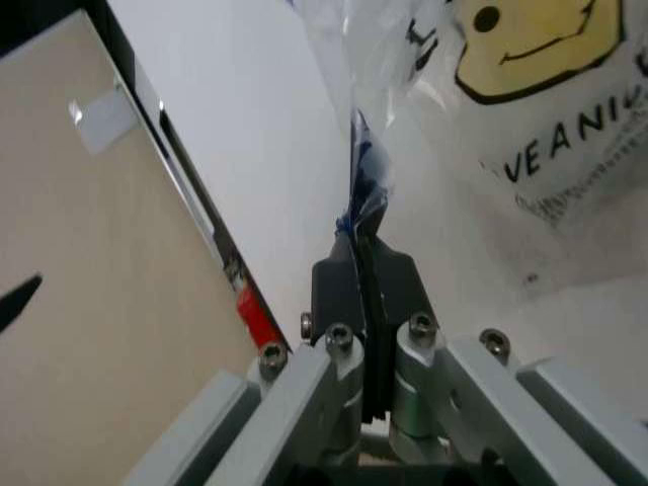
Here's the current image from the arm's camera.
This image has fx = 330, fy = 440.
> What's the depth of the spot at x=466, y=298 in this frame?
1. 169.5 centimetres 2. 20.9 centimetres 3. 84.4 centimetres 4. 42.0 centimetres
4
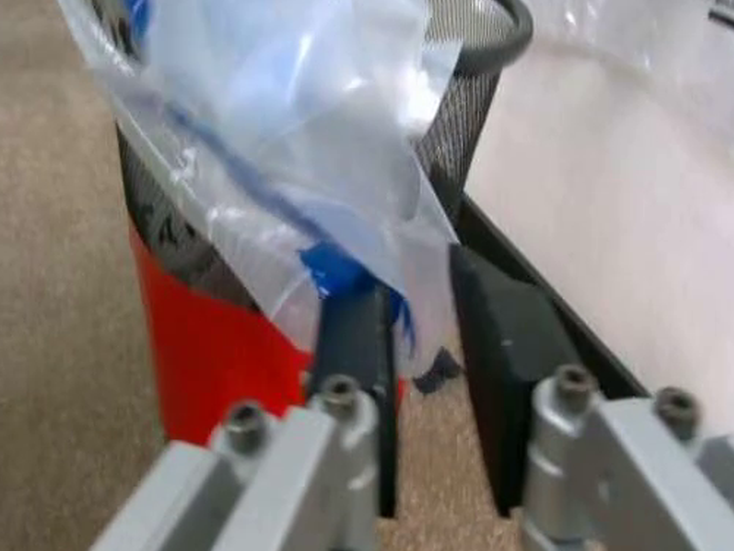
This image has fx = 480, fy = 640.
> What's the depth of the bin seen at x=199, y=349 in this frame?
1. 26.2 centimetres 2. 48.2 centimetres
1
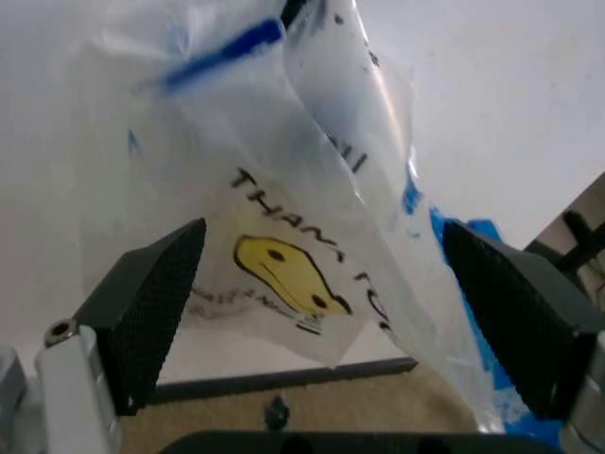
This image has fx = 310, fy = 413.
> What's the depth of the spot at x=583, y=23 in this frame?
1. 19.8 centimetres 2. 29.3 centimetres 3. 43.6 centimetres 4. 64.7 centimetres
2
